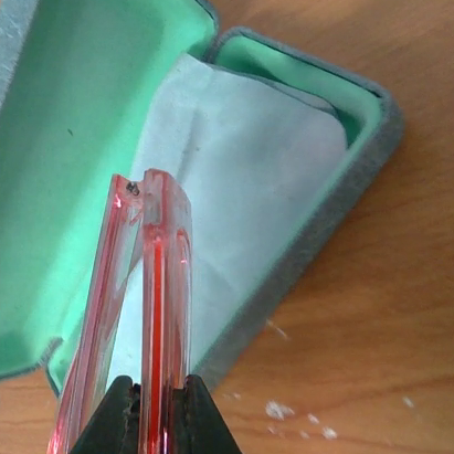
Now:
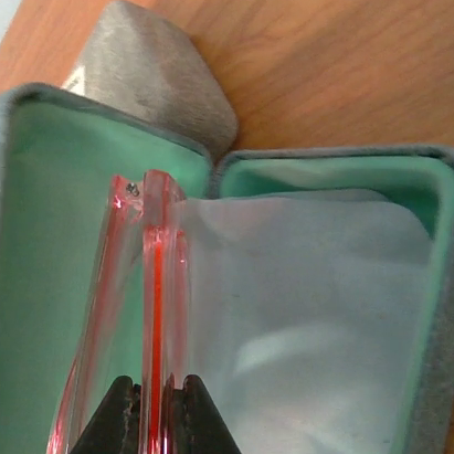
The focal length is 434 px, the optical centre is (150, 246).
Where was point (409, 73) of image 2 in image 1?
out of view
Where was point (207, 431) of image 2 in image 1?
on the gripper
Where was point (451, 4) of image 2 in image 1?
out of view
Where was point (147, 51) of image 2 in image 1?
out of view
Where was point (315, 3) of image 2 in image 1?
out of view
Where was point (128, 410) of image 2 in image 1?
on the gripper
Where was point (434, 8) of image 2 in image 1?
out of view
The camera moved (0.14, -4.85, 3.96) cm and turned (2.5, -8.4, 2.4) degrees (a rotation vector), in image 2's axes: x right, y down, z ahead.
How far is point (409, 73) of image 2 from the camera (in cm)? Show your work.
In image 1: out of view, so can't triangulate
Depth by eye ≈ 10.2 cm
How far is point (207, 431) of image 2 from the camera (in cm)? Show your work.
In image 1: it moves with the camera, so can't triangulate
Depth by eye ≈ 6.9 cm
